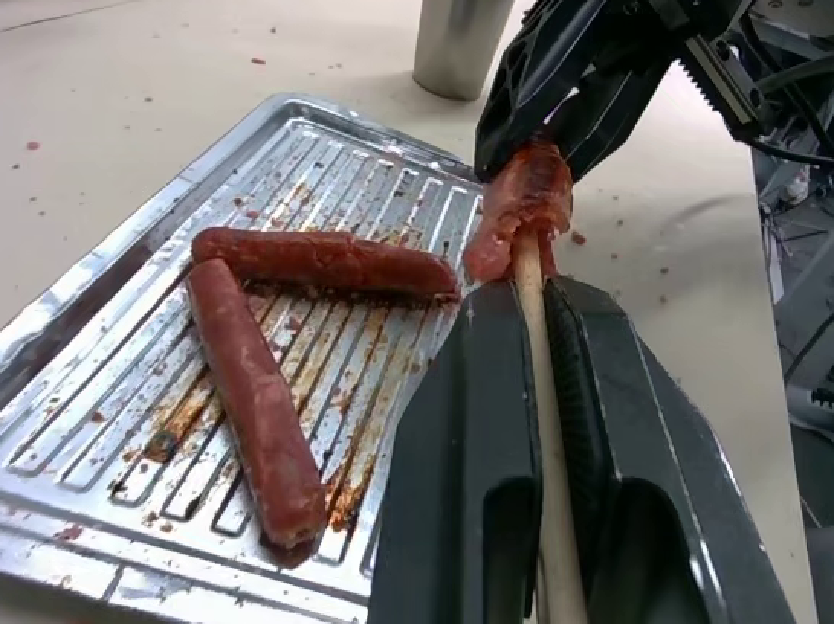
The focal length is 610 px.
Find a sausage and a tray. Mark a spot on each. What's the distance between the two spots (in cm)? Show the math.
Sausage: pixel (252, 388), depth ~ 16.4 cm
Tray: pixel (127, 501), depth ~ 14.5 cm
Gap across the image ~ 3.3 cm
Depth gap = 16.4 - 14.5 = 1.9 cm
Straight-line distance = sqrt(gap across the image**2 + depth gap**2) = sqrt(3.3**2 + 1.9**2) = 3.8 cm
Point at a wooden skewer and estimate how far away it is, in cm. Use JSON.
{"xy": [565, 577], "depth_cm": 6.5}
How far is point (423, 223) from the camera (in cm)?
26.6
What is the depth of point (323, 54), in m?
0.40
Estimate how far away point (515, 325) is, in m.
0.08
